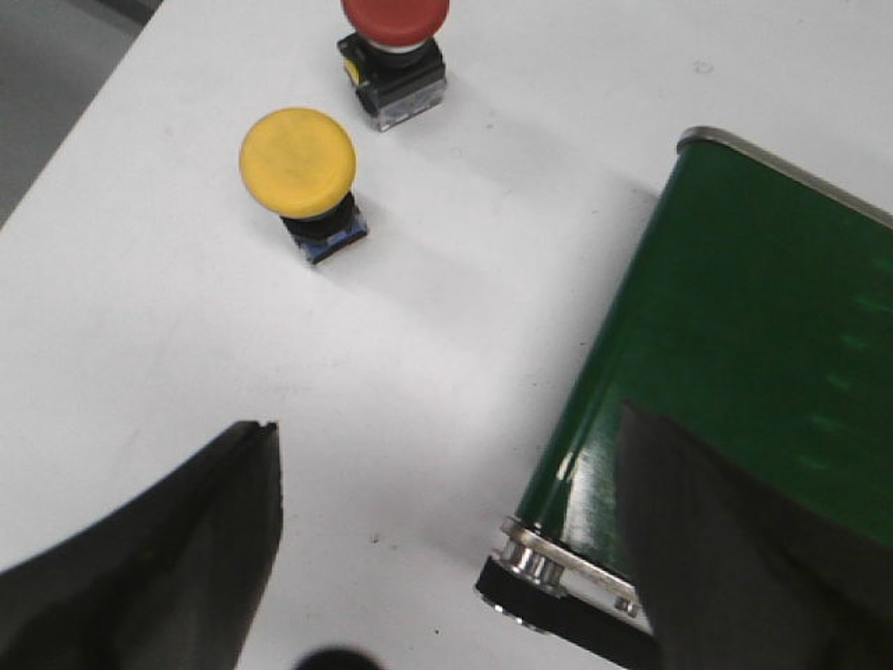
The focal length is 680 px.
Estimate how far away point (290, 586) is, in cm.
27.6
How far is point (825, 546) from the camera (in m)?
0.076
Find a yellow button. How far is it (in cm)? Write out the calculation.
Pixel: (296, 159)
Edge pixels: (240, 163), (355, 163)
Span in pixels = 355 - 240 = 115 px
True span ~ 3.8 cm
Depth = focal length * true span / span in pixels = 680 * 3.8 / 115 = 22.5 cm
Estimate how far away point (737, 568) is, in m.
0.083
